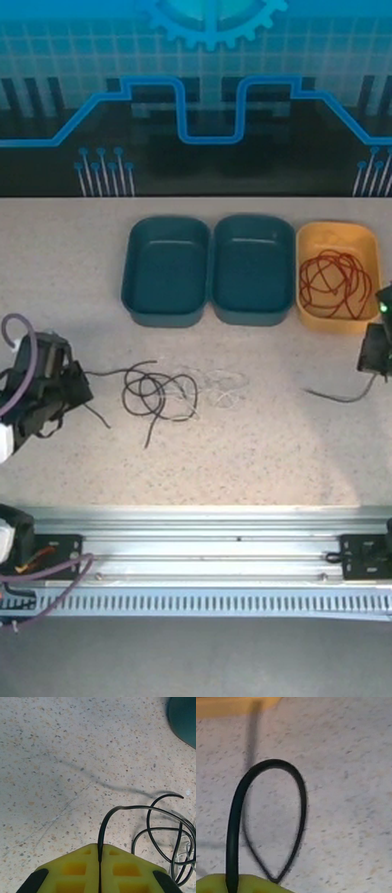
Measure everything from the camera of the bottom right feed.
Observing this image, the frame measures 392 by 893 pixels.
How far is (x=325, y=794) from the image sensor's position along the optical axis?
35.3 centimetres

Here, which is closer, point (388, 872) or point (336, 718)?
point (388, 872)

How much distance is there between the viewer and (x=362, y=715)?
0.37 metres

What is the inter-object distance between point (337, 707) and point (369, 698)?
35 millimetres

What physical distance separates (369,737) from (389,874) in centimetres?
13.3

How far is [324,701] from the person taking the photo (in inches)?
14.61

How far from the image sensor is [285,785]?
13.79 inches

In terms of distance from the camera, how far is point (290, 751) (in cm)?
35.8

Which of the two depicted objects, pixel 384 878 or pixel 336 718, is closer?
pixel 384 878

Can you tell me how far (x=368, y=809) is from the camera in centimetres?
35.4

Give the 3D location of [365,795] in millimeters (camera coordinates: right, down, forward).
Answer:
(68, 0, 356)

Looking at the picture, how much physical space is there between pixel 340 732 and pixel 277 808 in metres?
0.10

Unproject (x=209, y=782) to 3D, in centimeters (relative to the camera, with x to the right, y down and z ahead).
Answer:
(-8.5, -1.2, 34.4)

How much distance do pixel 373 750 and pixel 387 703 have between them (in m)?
0.06

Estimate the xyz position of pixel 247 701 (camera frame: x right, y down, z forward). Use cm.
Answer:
(-4.2, -8.4, 30.8)

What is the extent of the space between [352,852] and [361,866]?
0.01 meters

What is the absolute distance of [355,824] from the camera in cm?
35.0

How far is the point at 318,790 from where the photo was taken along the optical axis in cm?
35.3

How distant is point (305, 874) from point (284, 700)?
0.585ft

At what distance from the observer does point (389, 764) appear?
14.34 inches
